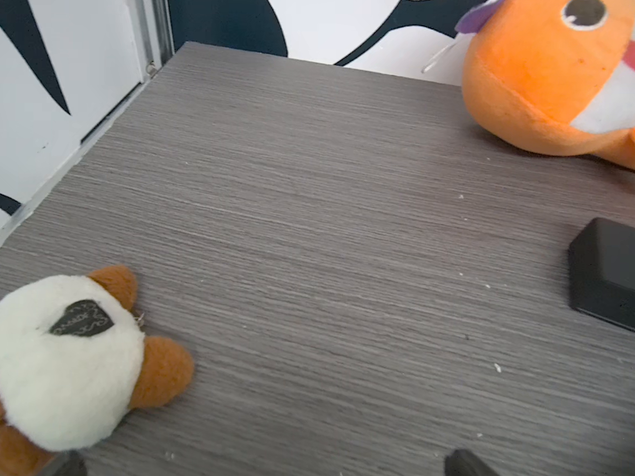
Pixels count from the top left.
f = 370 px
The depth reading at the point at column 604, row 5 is twenty-six centimetres.
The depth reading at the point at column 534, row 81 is twenty-seven centimetres.
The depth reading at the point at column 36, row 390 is twelve centimetres.
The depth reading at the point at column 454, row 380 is nineteen centimetres.
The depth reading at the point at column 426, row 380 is nineteen centimetres.
